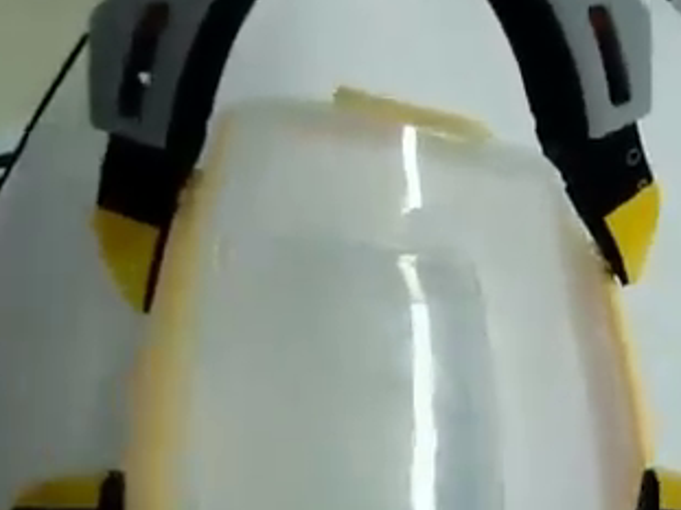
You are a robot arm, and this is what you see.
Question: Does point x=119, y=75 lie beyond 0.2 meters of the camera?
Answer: nope

